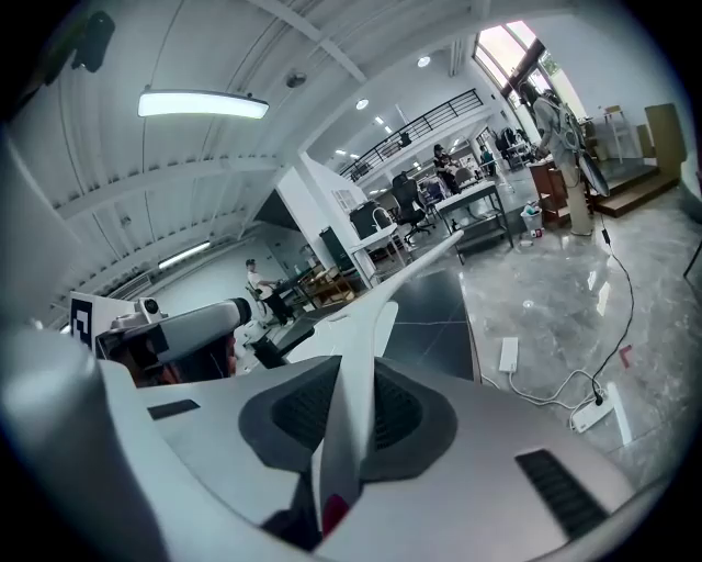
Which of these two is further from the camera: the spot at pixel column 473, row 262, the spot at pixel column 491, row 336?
The spot at pixel column 473, row 262.
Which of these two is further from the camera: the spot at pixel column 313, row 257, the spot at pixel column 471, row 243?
The spot at pixel column 313, row 257.
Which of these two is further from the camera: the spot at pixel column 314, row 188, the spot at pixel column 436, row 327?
The spot at pixel column 314, row 188.
